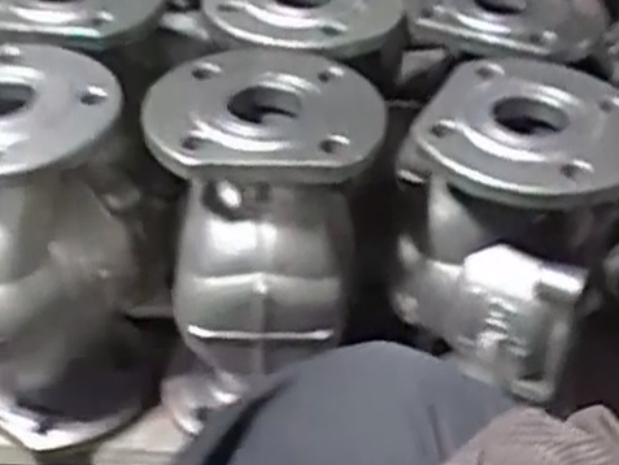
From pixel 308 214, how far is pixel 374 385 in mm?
177

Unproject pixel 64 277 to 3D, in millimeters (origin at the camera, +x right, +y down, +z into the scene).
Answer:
(-178, 32, 722)

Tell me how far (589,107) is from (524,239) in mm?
97

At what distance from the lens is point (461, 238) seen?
0.70 meters

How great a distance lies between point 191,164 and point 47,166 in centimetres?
9.6

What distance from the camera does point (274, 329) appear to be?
69.3cm

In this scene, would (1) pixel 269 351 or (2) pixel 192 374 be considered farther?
(2) pixel 192 374

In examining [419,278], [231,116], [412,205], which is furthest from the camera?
[412,205]

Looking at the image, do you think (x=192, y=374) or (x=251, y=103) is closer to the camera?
(x=251, y=103)

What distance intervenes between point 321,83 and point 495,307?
194 mm

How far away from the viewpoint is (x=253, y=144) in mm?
635

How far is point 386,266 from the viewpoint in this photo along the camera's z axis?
90.4 cm

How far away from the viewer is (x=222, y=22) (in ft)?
2.38

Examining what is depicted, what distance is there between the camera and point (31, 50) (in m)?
0.74

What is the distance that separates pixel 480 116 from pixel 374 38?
0.424ft

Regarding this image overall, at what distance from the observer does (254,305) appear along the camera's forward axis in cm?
67.8

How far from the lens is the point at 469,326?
71.9cm

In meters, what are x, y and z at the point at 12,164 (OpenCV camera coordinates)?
(-0.186, -0.043, 0.620)

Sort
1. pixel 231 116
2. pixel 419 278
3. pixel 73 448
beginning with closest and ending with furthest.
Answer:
pixel 231 116, pixel 419 278, pixel 73 448

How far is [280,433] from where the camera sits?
518 mm

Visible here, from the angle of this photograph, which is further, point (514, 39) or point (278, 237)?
point (514, 39)

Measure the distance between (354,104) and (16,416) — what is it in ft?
1.25

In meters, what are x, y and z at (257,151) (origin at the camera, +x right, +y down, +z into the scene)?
(-0.033, -0.052, 0.636)
